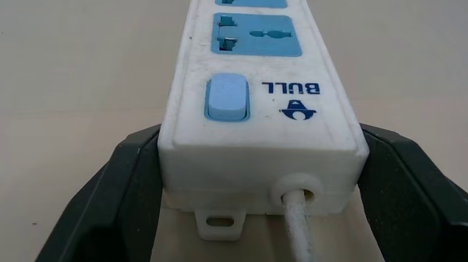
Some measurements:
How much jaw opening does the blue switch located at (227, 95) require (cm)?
1.2 cm or so.
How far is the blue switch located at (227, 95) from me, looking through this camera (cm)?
The camera is 8.9 cm from the blue switch located at (227, 95).
